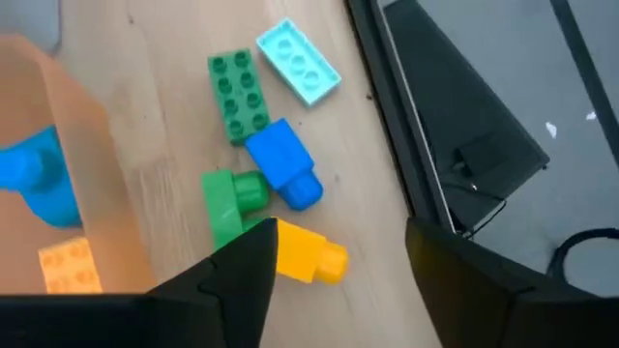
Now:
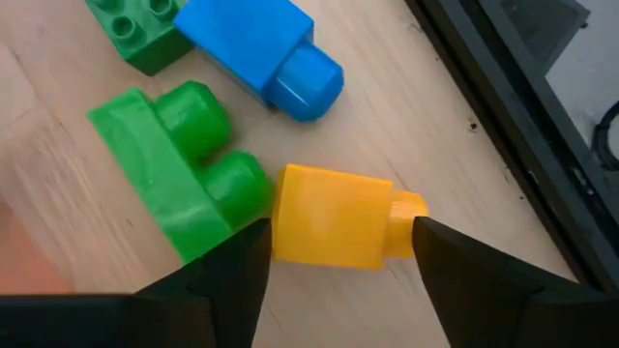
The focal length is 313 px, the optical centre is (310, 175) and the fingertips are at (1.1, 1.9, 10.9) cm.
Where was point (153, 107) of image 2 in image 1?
[235, 178]
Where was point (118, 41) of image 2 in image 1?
[230, 130]
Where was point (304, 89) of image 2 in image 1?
[300, 195]
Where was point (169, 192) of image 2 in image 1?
[228, 225]
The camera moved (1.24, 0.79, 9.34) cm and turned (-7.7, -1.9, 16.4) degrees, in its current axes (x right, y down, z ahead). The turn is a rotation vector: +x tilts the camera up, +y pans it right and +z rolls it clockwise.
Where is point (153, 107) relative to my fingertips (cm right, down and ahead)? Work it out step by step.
Match in image 1: (235, 178)
Lens distortion: small
Corrected for the turn = (235, 178) rotated by (7.7, 1.9, -16.4) degrees = (243, 156)
Disparity in x = 243 - 153 = 90 px
Pixels from centre = 243 - 310 = -67 px
Depth = (focal length * move right - pixels from centre * move ahead) / disparity = (313 * 1.24 - (-67) * 9.34) / 90 = (388.12 - (-625.78)) / 90 = 1013.9 / 90 = 11.3 cm
Right of the camera = (x - centre x) * depth / focal length = (153 - 310) * 11.3 / 313 = -5.7 cm
Down from the camera = (y - centre y) * depth / focal length = (107 - 175) * 11.3 / 313 = -2.5 cm
Offset = (right, down, depth) - fingertips = (-5.7, -2.5, 11.3) - (1.1, 1.9, 10.9) = (-6.8, -4.4, 0.4) cm
Would closing now pinch that exact spot? no
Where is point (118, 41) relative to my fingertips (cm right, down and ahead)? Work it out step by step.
Match in image 1: (230, 130)
Lens distortion: small
Corrected for the turn = (230, 130) rotated by (7.7, 1.9, -16.4) degrees = (224, 111)
Disparity in x = 224 - 118 = 106 px
Pixels from centre = 224 - 310 = -86 px
Depth = (focal length * move right - pixels from centre * move ahead) / disparity = (313 * 1.24 - (-86) * 9.34) / 106 = (388.12 - (-803.24)) / 106 = 1191.36 / 106 = 11.2 cm
Right of the camera ~ -7.0 cm
Down from the camera ~ -4.9 cm
Offset = (right, down, depth) - fingertips = (-7.0, -4.9, 11.2) - (1.1, 1.9, 10.9) = (-8.1, -6.8, 0.3) cm
Would closing now pinch that exact spot? no
